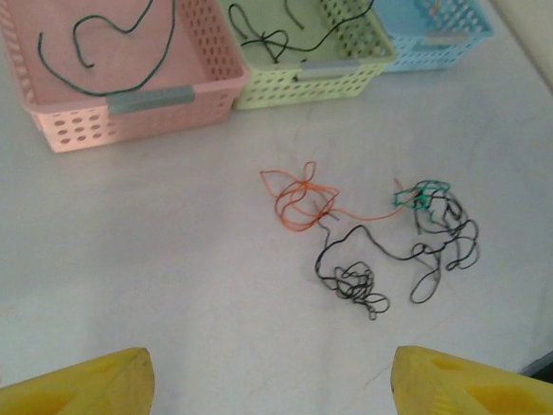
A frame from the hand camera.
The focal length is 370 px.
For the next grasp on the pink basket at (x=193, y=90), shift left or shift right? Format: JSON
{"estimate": "left"}
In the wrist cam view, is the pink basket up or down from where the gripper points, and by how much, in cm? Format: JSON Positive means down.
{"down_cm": -3.6}
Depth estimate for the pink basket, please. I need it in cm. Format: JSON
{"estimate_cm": 35.2}
